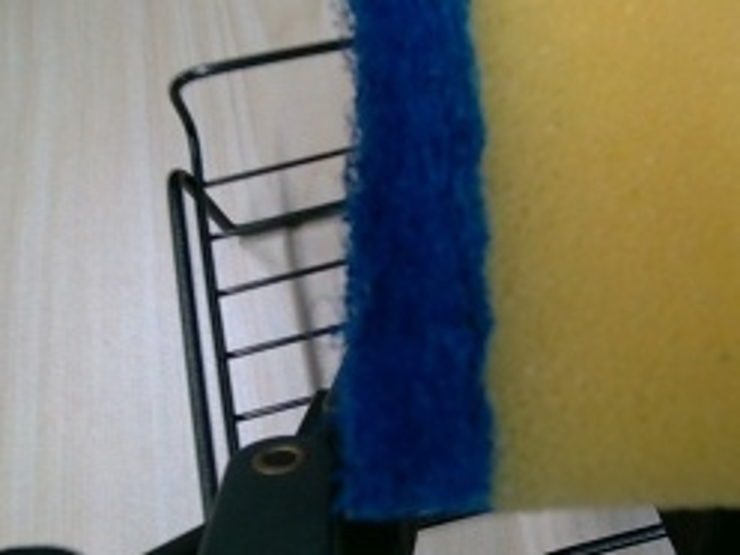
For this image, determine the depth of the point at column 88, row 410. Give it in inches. 9
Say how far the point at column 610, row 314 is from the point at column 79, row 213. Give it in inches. 9
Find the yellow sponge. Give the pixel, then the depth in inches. column 684, row 228, 2 in
